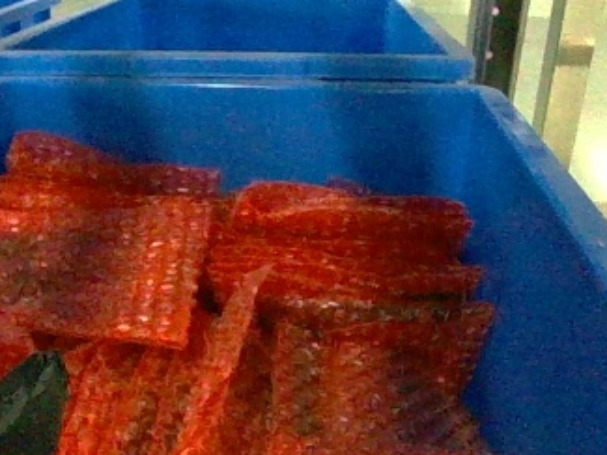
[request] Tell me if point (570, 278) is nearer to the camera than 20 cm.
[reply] No
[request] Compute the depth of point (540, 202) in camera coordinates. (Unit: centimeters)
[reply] 32.5
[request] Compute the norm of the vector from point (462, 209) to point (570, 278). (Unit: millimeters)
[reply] 152
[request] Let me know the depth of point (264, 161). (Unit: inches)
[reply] 20.2
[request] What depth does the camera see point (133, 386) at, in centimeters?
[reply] 32.6
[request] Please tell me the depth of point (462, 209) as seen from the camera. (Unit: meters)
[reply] 0.428
